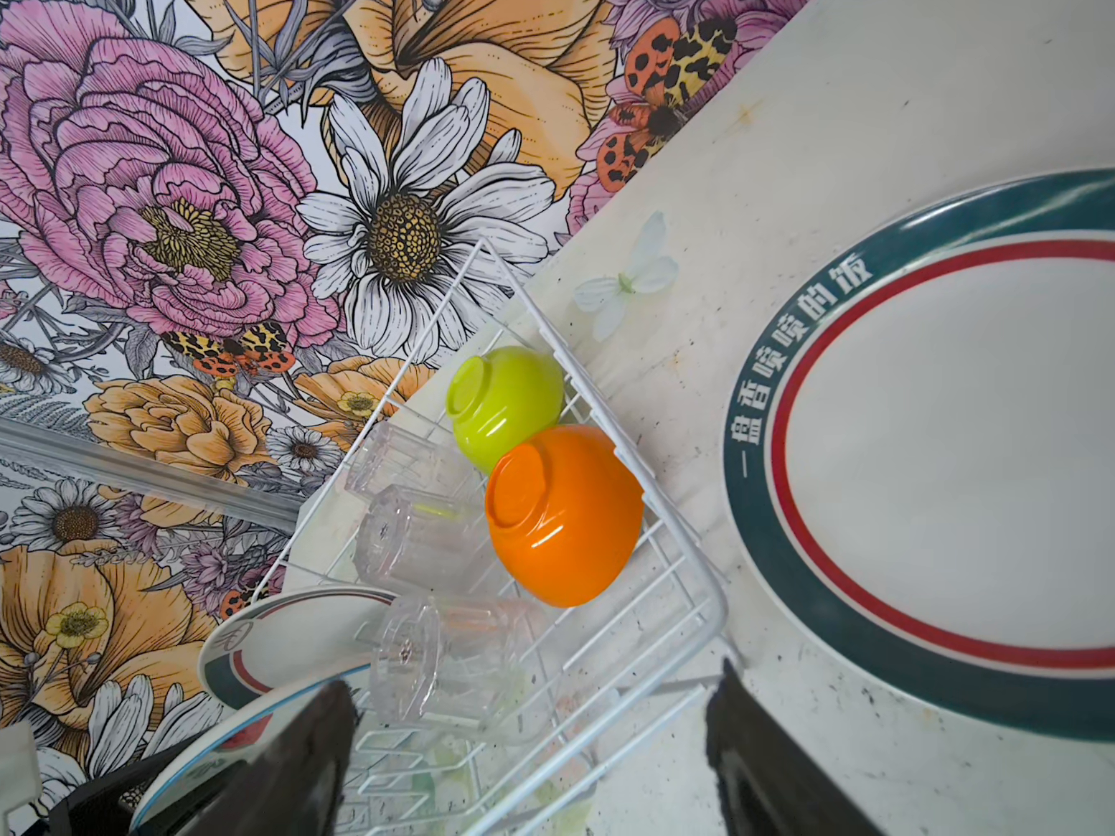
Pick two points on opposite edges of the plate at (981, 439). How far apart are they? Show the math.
True size ≈ 19.5 cm
Edge pixels: (977, 192), (977, 716)
Apparent size = 716 − 192 = 524 px
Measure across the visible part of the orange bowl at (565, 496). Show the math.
True size ≈ 9.6 cm
Edge pixels: (520, 444), (609, 583)
Apparent size = √((609 − 520)² + (583 − 444)²) = 165 px
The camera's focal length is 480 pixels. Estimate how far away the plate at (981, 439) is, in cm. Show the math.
Distance from the camera = focal length × true size ÷ apparent size = 480 × 19.5 ÷ 524 = 17.9 cm
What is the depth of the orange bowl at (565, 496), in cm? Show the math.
Distance from the camera = focal length × true size ÷ apparent size = 480 × 9.6 ÷ 165 = 27.9 cm
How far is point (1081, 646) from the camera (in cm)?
15.6
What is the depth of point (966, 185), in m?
0.24
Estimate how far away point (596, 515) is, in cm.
27.4
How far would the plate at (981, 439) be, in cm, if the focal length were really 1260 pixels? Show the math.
Distance from the camera = focal length × true size ÷ apparent size = 1260 × 19.5 ÷ 524 = 46.9 cm
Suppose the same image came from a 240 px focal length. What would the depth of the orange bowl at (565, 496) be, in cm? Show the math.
Distance from the camera = focal length × true size ÷ apparent size = 240 × 9.6 ÷ 165 = 14.0 cm
